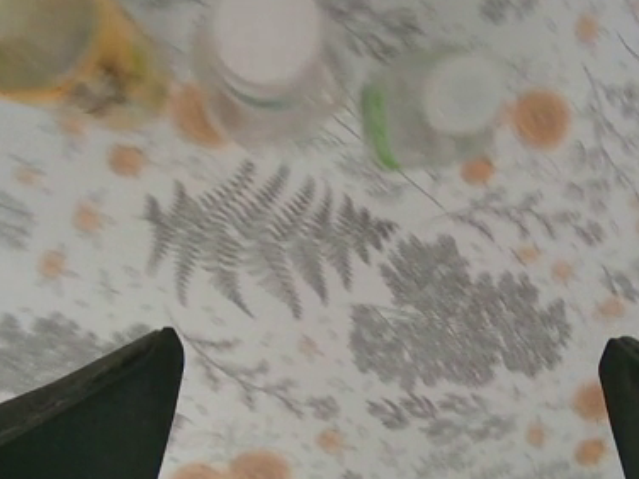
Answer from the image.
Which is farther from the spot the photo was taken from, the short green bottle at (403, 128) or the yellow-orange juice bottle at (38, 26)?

The short green bottle.

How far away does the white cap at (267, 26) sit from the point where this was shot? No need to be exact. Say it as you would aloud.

Twenty-two centimetres.

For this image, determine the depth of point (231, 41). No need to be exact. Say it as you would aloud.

Twenty-two centimetres.

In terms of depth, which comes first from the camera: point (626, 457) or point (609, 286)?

Point (626, 457).

